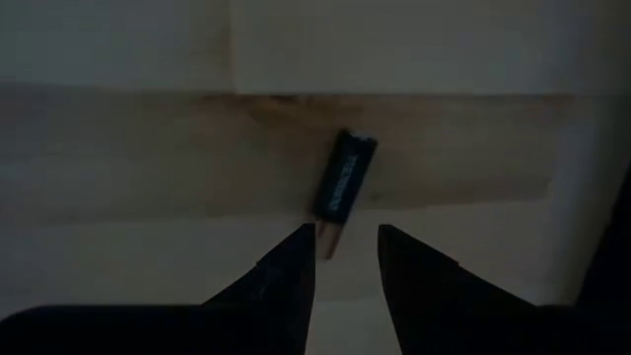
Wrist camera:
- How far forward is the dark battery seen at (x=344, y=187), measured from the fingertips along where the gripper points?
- Roughly 1.3 cm ahead of the tips.
